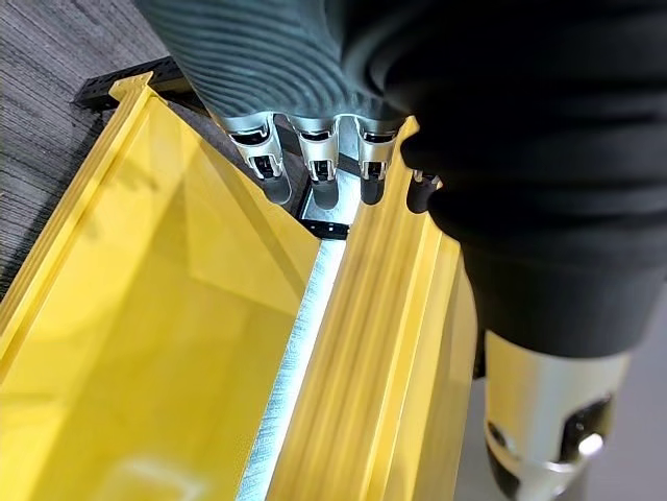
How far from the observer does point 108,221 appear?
327 mm

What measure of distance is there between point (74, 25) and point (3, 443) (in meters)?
0.544

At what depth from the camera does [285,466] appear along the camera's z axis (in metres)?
0.158

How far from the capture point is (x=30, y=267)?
0.973ft

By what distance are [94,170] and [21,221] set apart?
212 millimetres

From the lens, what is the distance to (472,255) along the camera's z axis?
6.6 centimetres

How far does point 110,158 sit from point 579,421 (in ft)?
1.330

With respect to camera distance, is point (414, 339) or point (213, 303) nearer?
point (414, 339)

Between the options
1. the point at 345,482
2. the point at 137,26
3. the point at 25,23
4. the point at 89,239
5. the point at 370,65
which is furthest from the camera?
the point at 137,26

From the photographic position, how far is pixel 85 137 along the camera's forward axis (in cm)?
47.7

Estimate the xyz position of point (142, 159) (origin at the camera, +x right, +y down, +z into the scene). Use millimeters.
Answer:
(-212, -118, 351)

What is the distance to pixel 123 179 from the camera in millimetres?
335

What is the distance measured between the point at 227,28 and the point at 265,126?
1.57 inches

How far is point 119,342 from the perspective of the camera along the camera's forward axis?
338 mm

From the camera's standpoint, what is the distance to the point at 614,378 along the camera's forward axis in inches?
2.59

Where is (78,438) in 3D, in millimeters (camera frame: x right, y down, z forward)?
(-249, 161, 310)

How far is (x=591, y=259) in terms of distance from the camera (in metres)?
0.054

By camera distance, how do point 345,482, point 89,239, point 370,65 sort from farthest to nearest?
point 89,239
point 345,482
point 370,65

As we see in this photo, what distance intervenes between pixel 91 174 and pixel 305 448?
32.9 cm

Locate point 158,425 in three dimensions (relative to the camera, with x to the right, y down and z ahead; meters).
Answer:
(-0.210, 0.180, 0.379)

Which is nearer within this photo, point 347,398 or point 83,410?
point 347,398

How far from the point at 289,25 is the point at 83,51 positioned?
1.999 feet
